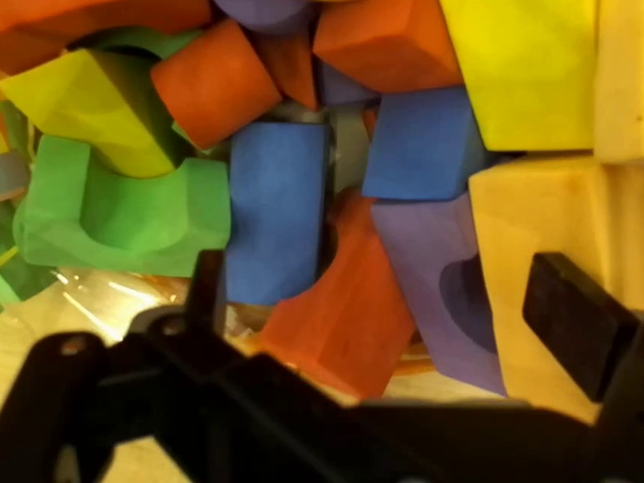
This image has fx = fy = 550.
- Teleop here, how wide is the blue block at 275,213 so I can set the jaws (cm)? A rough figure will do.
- 3 centimeters
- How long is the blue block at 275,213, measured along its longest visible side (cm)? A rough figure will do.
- 7 centimeters
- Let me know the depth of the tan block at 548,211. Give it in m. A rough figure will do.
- 0.15 meters
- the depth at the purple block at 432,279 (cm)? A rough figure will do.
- 19 centimeters
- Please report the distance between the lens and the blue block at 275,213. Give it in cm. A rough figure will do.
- 20 centimeters
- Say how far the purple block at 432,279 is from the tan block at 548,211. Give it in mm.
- 48 millimeters
